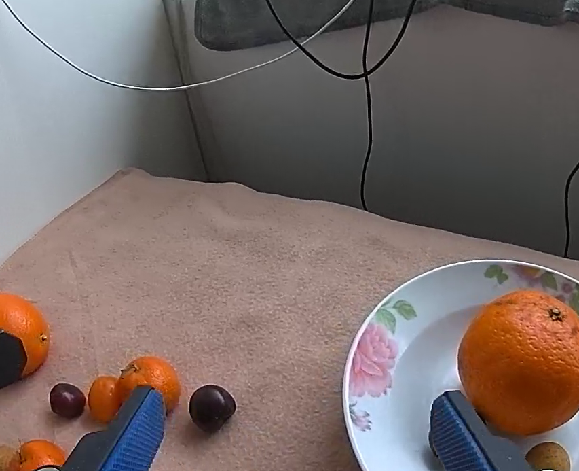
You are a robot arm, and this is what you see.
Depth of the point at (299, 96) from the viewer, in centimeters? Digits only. 47.3
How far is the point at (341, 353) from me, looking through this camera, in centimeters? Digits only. 24.1
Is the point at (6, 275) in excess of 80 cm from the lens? no
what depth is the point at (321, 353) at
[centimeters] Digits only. 24.3
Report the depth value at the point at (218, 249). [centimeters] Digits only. 33.8
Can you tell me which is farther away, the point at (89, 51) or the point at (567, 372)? point at (89, 51)
